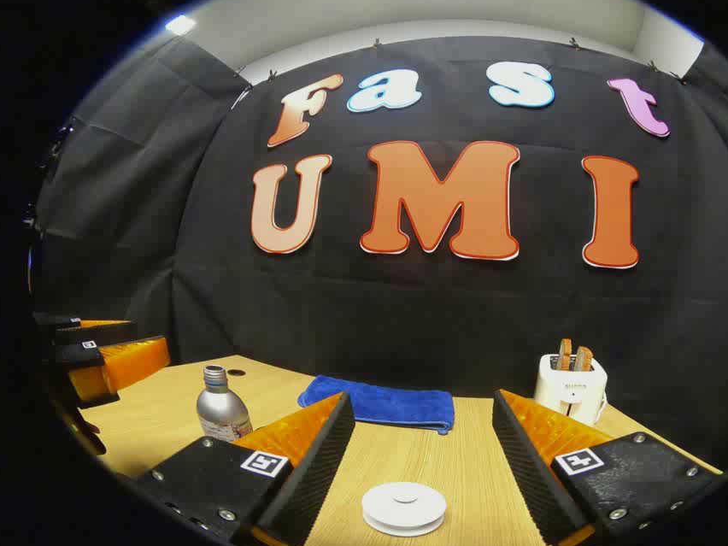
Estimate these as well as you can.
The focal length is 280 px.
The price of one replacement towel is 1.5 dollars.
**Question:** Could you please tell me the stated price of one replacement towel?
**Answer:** One replacement towel costs 1.5 dollars.

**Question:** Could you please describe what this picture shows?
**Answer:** A gripper's view of a wooden table with several household items on it, in front of a black curtain decorated with large colourful letters.

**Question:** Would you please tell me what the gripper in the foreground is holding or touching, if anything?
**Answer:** The gripper is open and isn't holding anything.

**Question:** Depth reading at the surface at column 333, row 126, in centimetres?
**Answer:** Approx. 72.7 centimetres

**Question:** Estimate depth: the toaster at column 571, row 385. I need it in centimetres.
**Answer:** Approx. 28.4 centimetres

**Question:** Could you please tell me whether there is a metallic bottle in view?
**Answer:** Yes, there is.

**Question:** Is the surface at column 642, row 196 set back farther from the camera than the surface at column 195, row 319?
**Answer:** No

